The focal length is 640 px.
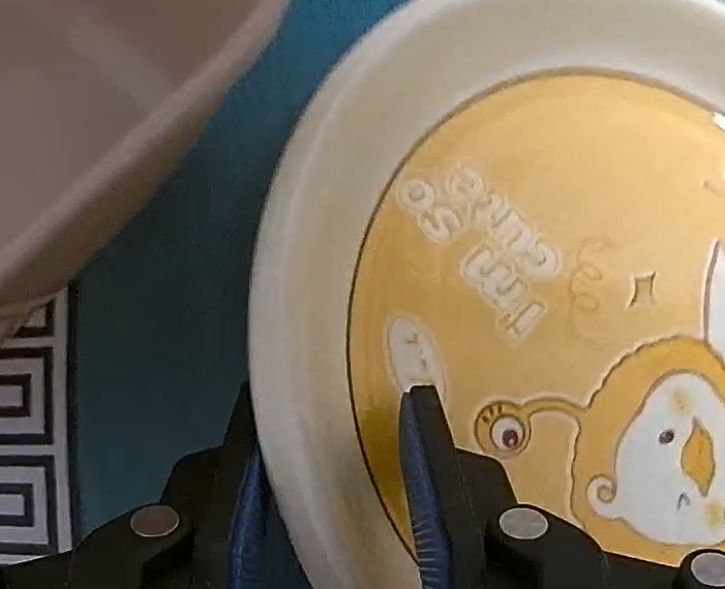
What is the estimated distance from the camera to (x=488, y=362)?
0.464ft

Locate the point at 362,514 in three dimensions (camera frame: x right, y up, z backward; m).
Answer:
(0.000, -0.041, -0.114)

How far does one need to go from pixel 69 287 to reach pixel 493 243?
0.101m

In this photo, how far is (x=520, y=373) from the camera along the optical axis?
0.143 metres

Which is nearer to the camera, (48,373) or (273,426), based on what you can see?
(273,426)

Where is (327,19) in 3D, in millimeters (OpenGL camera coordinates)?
(-10, 84, -182)

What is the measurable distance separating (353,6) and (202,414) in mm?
131

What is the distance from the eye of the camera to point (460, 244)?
0.146 m

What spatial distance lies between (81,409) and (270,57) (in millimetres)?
109

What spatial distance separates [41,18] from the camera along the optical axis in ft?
0.533

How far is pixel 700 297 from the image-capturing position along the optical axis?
15.3 centimetres

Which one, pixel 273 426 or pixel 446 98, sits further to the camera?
pixel 446 98

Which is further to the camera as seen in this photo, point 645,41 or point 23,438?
point 645,41

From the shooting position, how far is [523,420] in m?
0.140

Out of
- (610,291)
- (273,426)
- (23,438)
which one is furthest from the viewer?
(610,291)

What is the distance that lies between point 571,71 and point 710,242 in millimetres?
60

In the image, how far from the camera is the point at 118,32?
0.529 feet

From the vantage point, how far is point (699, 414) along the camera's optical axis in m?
0.144

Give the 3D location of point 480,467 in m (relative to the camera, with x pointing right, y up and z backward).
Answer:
(0.018, -0.027, -0.094)

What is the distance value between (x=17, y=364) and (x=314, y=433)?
7.8cm

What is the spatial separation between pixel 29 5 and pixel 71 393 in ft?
0.402

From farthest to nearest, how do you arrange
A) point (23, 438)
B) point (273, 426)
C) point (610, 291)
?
point (610, 291), point (23, 438), point (273, 426)

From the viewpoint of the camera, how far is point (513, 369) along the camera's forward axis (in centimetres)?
14.3
